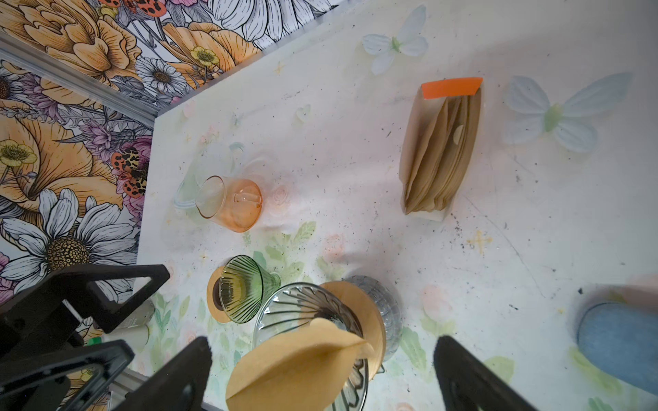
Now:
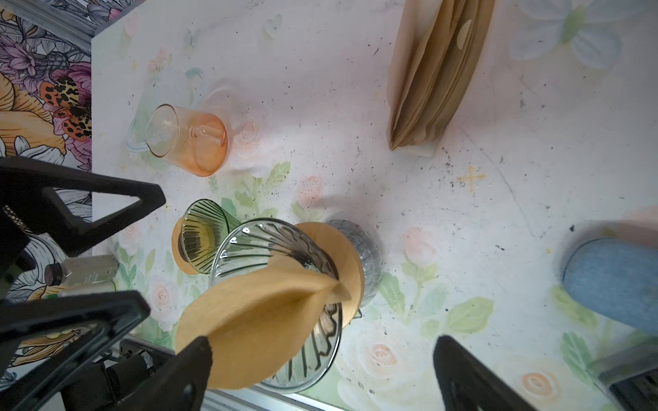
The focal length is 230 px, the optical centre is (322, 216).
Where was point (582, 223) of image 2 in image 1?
[589, 286]
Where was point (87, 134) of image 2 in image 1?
[141, 191]
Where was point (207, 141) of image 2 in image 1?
[246, 204]
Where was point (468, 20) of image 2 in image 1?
[461, 125]
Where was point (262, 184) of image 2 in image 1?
[290, 240]
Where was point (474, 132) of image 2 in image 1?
[478, 200]
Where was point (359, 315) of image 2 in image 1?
[382, 370]
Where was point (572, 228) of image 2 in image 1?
[580, 291]
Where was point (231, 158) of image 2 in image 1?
[264, 216]
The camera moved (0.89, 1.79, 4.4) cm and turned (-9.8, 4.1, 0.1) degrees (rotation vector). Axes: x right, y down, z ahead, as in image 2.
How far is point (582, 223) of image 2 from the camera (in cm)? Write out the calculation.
Same point in image 1: (589, 286)
Lens distortion: small
With the camera's turn undone = (589, 286) rotated by (9.8, -4.1, -0.1) degrees = (545, 241)
Parallax in x = 545 - 582 = -37 px
Pixels from centre = 545 - 322 = 223 px
Depth = (focal length · move right - pixels from centre · move ahead) / parallax = (230 · 0.89 - 223 · 4.4) / (-37) = (204.7 - 981.2) / (-37) = -776.5 / (-37) = 21.0 cm
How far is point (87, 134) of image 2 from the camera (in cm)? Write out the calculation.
Same point in image 1: (141, 191)
Lens distortion: small
With the camera's turn undone = (141, 191) rotated by (9.8, -4.1, -0.1) degrees = (105, 147)
Parallax in x = 105 - 87 = 18 px
Pixels from centre = 105 - 322 = -217 px
Depth = (focal length · move right - pixels from centre · move ahead) / parallax = (230 · 0.89 - (-217) · 4.4) / 18 = (204.7 - (-954.8)) / 18 = 1159.5 / 18 = 64.4 cm
